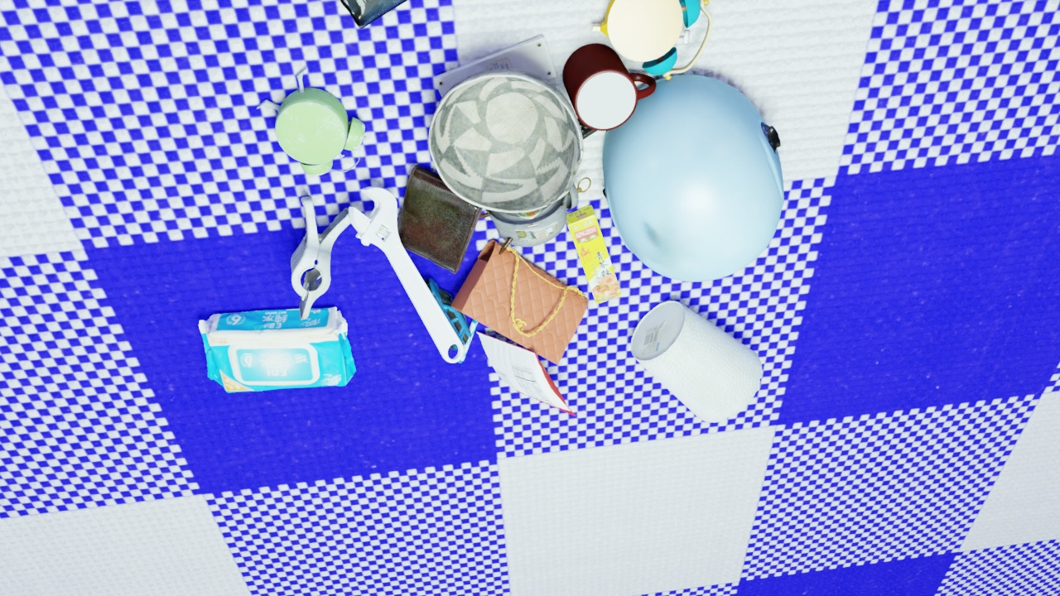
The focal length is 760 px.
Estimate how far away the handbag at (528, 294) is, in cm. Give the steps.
Edge pixels: (469, 272), (576, 331)
Real span parallel to the image plane ≈ 17.1 cm
Span in the image = √((576 − 469)² + (331 − 272)²) = 122 px
Depth = focal length × real span ÷ span in the image = 760 × 17.1 ÷ 122 = 106.5 cm
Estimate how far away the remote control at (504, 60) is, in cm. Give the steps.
Edge pixels: (433, 79), (554, 64)
Real span parallel to the image plane ≈ 14.2 cm
Span in the image = √((554 − 433)² + (79 − 64)²) = 122 px
Depth = focal length × real span ÷ span in the image = 760 × 14.2 ÷ 122 = 88.5 cm
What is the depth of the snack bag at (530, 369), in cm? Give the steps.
Edge pixels: (478, 333), (574, 415)
Real span parallel to the image plane ≈ 18.8 cm
Span in the image = √((574 − 478)² + (415 − 333)²) = 126 px
Depth = focal length × real span ÷ span in the image = 760 × 18.8 ÷ 126 = 113.4 cm
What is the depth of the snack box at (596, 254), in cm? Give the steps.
Edge pixels: (577, 209), (608, 300)
Real span parallel to the image plane ≈ 13.5 cm
Span in the image = √((608 − 577)² + (300 − 209)²) = 96 px
Depth = focal length × real span ÷ span in the image = 760 × 13.5 ÷ 96 = 106.9 cm
